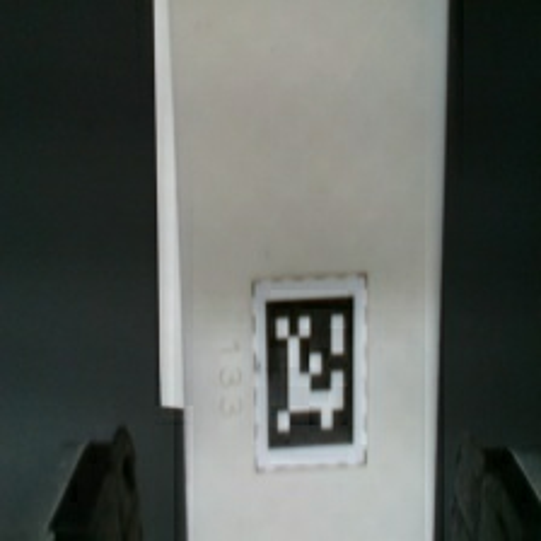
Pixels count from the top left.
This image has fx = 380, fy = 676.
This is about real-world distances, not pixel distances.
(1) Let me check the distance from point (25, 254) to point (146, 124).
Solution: about 9.7 cm
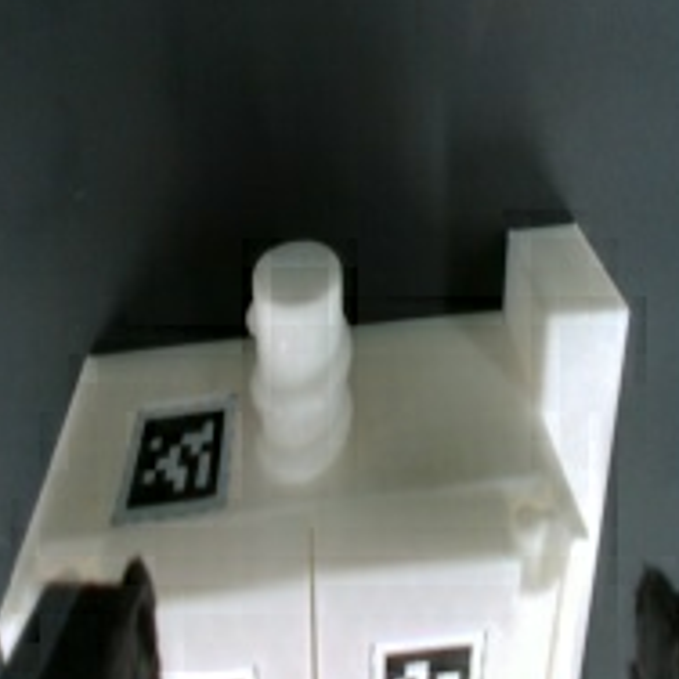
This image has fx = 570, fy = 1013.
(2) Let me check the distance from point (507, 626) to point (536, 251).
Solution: about 6.0 cm
